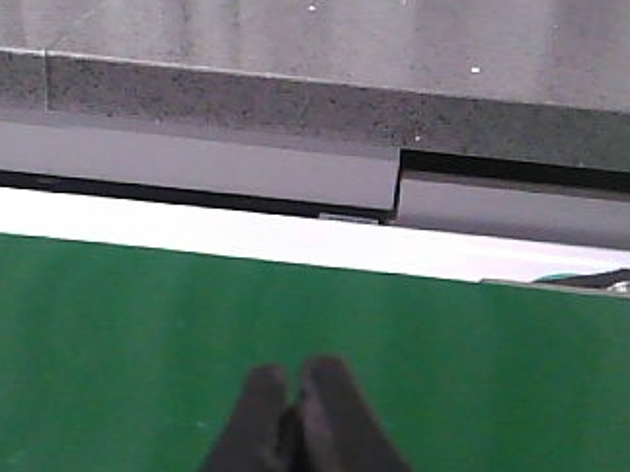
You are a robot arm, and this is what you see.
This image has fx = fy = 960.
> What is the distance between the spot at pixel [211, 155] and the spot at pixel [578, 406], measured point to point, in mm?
320 mm
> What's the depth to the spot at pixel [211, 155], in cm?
60.7 cm
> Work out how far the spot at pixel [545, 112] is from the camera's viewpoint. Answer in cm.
56.4 cm
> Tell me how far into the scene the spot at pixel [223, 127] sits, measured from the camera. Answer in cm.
58.2 cm
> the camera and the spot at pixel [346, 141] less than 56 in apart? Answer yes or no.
Yes
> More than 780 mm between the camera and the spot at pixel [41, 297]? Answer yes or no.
No
